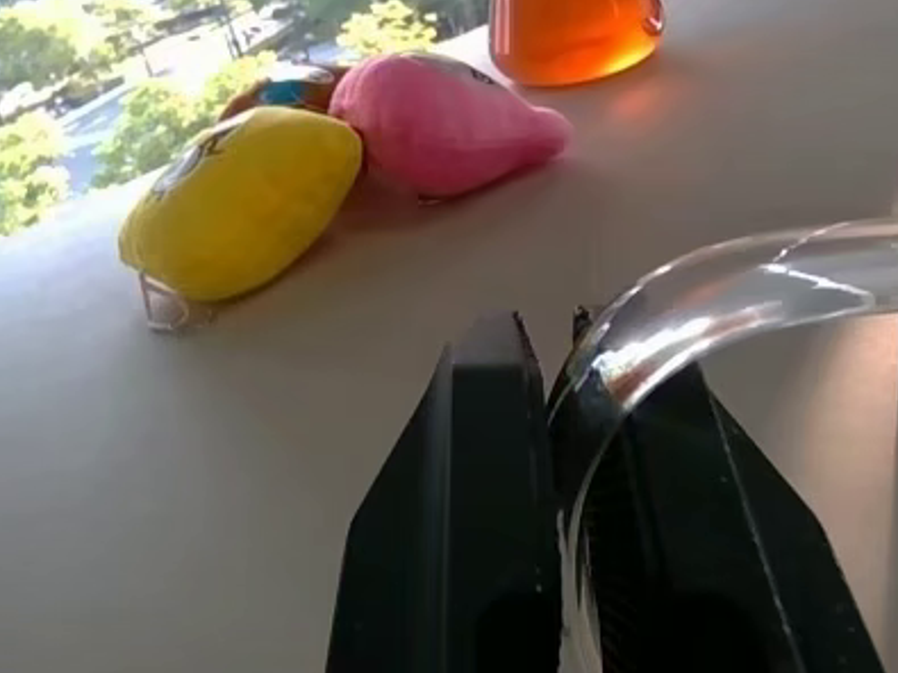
Which border of the image, right or left, is farther from the yellow soft toy near [260, 183]? -> right
Hit the yellow soft toy near [260, 183] from its right side, as seen in the image: would it move toward the picture's middle? -> no
